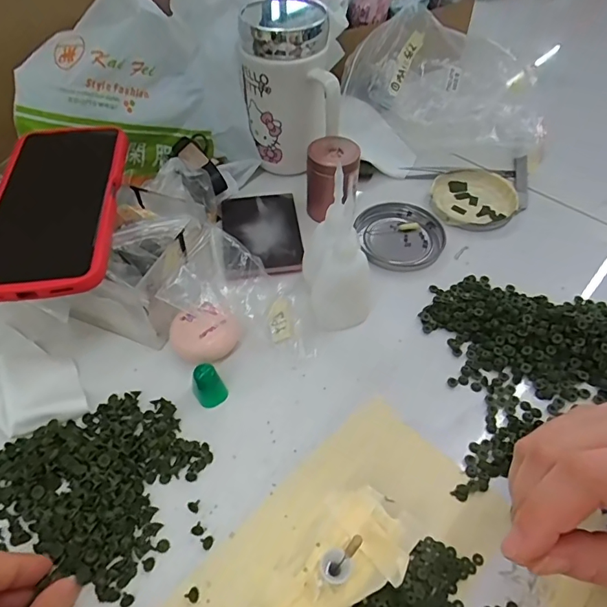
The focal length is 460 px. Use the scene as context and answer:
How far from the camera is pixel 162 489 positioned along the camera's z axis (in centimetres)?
27.7

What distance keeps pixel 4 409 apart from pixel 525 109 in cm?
54.6

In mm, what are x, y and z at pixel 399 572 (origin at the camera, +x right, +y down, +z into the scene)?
(46, 130, 221)

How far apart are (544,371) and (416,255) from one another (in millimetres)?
139

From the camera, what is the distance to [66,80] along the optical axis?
372mm

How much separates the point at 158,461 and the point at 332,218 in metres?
0.193

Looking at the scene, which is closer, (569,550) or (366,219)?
(569,550)

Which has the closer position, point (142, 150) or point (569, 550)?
point (569, 550)

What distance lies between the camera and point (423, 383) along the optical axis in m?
0.325

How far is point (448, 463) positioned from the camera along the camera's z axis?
288mm

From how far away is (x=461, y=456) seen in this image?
29.1 centimetres

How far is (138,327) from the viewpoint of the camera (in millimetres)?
337

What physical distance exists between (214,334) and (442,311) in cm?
17.4

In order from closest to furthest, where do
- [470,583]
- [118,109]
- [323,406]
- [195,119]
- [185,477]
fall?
[470,583] < [185,477] < [323,406] < [118,109] < [195,119]

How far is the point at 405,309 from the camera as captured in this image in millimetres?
363

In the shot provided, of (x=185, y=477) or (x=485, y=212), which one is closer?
(x=185, y=477)

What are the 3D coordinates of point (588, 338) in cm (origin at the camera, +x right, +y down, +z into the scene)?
(20.4, 2.5, 32.8)

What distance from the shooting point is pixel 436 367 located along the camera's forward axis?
0.332 m

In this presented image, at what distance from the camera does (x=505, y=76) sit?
48.0 centimetres

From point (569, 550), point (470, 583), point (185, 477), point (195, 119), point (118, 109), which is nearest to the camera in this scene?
point (569, 550)

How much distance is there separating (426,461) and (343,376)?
0.077m

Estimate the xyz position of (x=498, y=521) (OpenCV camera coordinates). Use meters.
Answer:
(0.113, 0.127, 0.267)

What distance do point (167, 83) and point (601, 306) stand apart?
42.4 cm
